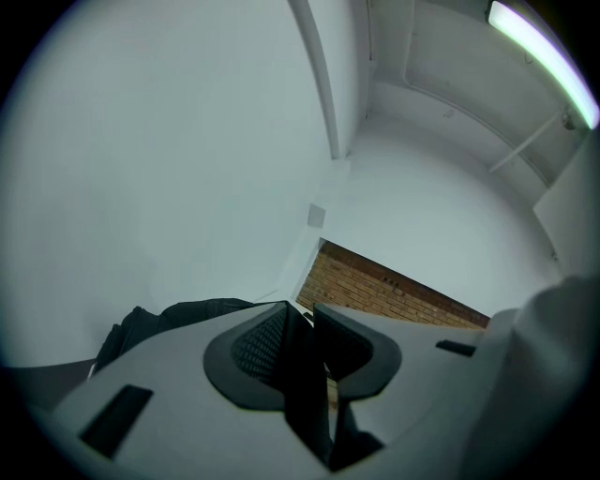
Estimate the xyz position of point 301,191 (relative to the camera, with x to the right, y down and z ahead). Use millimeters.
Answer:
(16, -306, 950)

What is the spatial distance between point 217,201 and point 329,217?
1002 mm

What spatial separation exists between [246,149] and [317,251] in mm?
1167

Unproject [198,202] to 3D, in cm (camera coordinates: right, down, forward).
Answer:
(-30.4, -10.3, 37.0)

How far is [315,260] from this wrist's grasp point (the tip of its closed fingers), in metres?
1.390

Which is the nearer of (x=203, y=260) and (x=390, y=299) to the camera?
(x=203, y=260)

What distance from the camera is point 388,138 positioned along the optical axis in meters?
1.207

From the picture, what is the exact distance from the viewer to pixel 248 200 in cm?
56.3

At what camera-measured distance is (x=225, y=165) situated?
0.395m

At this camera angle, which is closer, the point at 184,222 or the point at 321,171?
the point at 184,222

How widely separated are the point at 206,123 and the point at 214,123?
0.024 metres

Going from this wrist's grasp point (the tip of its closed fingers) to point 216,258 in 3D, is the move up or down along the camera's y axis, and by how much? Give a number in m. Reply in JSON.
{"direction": "down", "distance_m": 0.038}

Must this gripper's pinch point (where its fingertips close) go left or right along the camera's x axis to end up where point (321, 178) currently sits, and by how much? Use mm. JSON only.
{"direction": "right", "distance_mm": 179}

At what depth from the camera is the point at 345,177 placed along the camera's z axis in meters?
1.229

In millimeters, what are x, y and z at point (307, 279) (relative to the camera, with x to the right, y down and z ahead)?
(85, 470, 1474)

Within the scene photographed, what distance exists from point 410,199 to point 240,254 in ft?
4.826

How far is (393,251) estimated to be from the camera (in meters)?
1.125

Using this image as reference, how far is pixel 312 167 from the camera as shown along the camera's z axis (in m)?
0.924

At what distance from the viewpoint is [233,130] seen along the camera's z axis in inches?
13.97

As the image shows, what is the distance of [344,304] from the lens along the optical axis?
132.6 centimetres

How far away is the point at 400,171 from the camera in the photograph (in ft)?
3.783

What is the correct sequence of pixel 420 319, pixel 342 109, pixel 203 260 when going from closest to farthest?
pixel 203 260, pixel 342 109, pixel 420 319

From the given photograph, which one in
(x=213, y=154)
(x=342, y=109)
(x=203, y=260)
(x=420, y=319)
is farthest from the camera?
(x=420, y=319)

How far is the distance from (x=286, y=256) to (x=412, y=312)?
55.21 inches

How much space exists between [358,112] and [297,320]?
165.2 centimetres

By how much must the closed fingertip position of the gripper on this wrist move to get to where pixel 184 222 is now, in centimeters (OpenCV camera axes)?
(-35.0, -9.3, 24.4)
